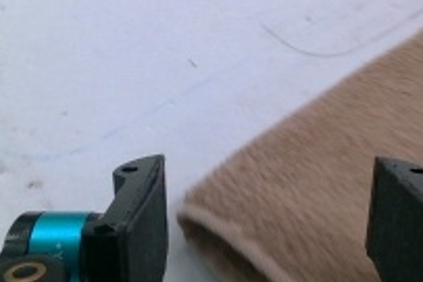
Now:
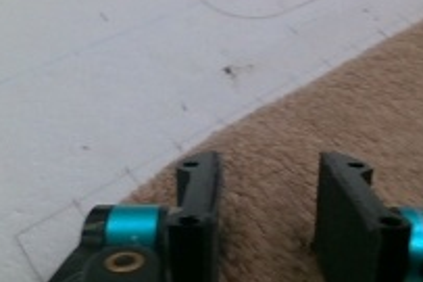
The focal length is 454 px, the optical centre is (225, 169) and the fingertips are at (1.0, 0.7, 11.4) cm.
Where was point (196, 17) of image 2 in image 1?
[277, 58]
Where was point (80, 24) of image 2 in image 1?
[172, 72]
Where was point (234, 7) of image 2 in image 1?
[311, 45]
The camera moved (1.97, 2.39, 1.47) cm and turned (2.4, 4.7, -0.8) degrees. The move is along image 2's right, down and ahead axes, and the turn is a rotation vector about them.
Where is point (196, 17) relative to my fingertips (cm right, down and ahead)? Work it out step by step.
In image 1: (277, 58)
Lens distortion: small
Without the rotation = (277, 58) rotated by (-2.4, -4.7, 0.8) degrees = (241, 79)
Disparity in y = 79 - 17 = 62 px
Pixels from centre = 79 - 169 = -90 px
Depth = (focal length * move down - pixels from centre * move ahead) / disparity = (454 * 2.39 - (-90) * 1.47) / 62 = (1085.06 - (-132.3)) / 62 = 1217.36 / 62 = 19.6 cm
Right of the camera = (x - centre x) * depth / focal length = (196 - 225) * 19.6 / 454 = -1.3 cm
Down from the camera = (y - centre y) * depth / focal length = (17 - 169) * 19.6 / 454 = -6.6 cm
Offset = (right, down, depth) - fingertips = (-1.3, -6.6, 19.6) - (1.0, 0.7, 11.4) = (-2.3, -7.3, 8.2) cm
Would the fingertips close on that exact spot? no
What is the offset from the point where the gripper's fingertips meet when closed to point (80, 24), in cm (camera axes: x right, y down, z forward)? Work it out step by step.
In image 1: (172, 72)
Lens distortion: small
Without the rotation = (172, 72) rotated by (-2.4, -4.7, 0.8) degrees = (136, 90)
Disparity in y = 90 - 24 = 66 px
Pixels from centre = 90 - 169 = -79 px
Depth = (focal length * move down - pixels from centre * move ahead) / disparity = (454 * 2.39 - (-79) * 1.47) / 66 = (1085.06 - (-116.13)) / 66 = 1201.19 / 66 = 18.2 cm
Right of the camera = (x - centre x) * depth / focal length = (80 - 225) * 18.2 / 454 = -5.8 cm
Down from the camera = (y - centre y) * depth / focal length = (24 - 169) * 18.2 / 454 = -5.8 cm
Offset = (right, down, depth) - fingertips = (-5.8, -5.8, 18.2) - (1.0, 0.7, 11.4) = (-6.8, -6.5, 6.8) cm
Would the fingertips close on that exact spot? no
